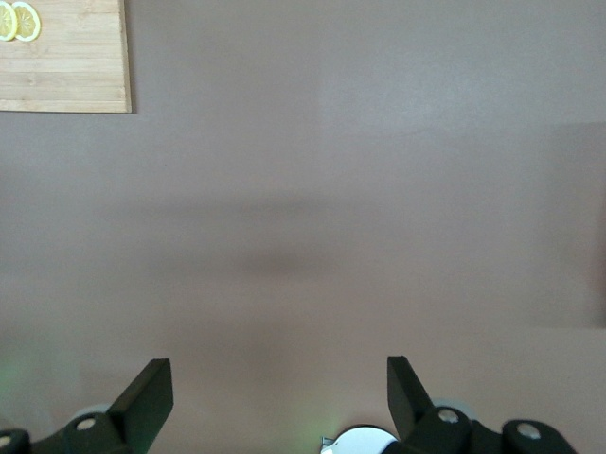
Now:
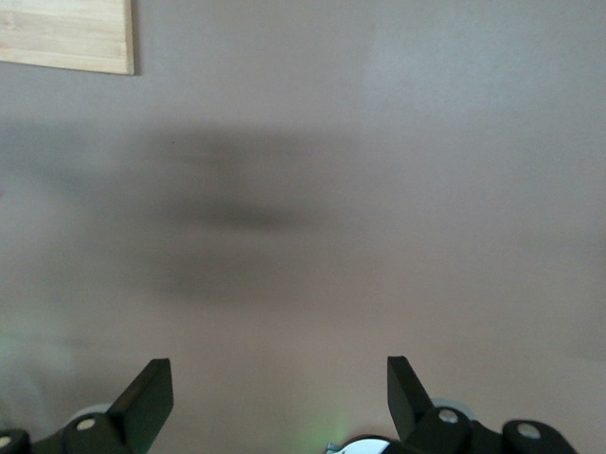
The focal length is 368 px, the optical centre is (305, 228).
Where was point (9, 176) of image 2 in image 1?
[27, 207]
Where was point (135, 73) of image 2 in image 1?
[133, 111]
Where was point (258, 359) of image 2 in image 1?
[251, 357]
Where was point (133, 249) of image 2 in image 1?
[134, 262]
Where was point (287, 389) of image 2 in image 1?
[279, 384]
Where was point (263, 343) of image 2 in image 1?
[254, 341]
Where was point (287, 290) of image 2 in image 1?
[271, 288]
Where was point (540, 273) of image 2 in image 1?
[487, 250]
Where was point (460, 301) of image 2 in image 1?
[423, 282]
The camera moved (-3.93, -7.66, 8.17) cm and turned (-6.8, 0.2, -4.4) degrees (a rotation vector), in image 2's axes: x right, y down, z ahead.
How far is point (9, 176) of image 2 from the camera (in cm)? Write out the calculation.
Match in image 1: (27, 207)
Lens distortion: small
With the camera's turn undone = (27, 207) rotated by (6.8, -0.2, 4.4) degrees = (24, 141)
Disparity in y = 141 - 176 = -35 px
Pixels from centre = 141 - 228 = -87 px
Depth = (focal length * move down - pixels from centre * move ahead) / disparity = (368 * (-7.66) - (-87) * 8.17) / (-35) = (-2818.88 - (-710.79)) / (-35) = -2108.09 / (-35) = 60.2 cm
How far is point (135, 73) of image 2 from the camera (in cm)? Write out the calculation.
Match in image 1: (133, 111)
Lens distortion: small
With the camera's turn undone = (133, 111) rotated by (6.8, -0.2, 4.4) degrees = (135, 47)
Disparity in y = 47 - 73 = -26 px
Pixels from centre = 47 - 228 = -181 px
Depth = (focal length * move down - pixels from centre * move ahead) / disparity = (368 * (-7.66) - (-181) * 8.17) / (-26) = (-2818.88 - (-1478.77)) / (-26) = -1340.11 / (-26) = 51.5 cm
